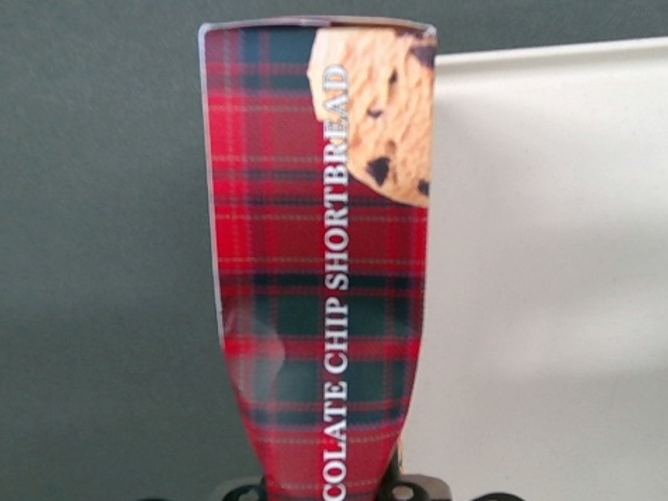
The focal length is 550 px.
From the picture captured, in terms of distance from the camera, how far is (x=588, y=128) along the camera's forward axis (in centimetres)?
20.9

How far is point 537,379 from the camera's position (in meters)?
0.226

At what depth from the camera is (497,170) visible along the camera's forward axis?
215 millimetres

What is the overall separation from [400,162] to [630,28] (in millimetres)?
164

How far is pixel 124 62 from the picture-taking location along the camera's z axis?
0.733 ft

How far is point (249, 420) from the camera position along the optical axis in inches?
4.05

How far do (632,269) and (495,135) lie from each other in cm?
7.9

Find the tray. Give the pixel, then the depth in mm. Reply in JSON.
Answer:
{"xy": [622, 277], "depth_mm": 216}

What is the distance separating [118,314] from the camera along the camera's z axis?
9.49 inches

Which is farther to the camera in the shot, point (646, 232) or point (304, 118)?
point (646, 232)

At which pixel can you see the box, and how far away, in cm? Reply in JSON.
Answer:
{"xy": [321, 277], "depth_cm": 9.7}

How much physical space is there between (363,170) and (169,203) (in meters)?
0.155

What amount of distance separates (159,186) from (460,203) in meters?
0.123

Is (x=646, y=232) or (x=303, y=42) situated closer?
(x=303, y=42)

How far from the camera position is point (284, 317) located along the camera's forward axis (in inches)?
3.88

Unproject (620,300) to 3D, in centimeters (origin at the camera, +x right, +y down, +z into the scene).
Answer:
(12.0, 2.1, 21.8)

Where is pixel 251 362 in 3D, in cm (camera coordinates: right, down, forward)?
(-1.5, 2.0, 10.0)

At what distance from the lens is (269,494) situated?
11.2cm
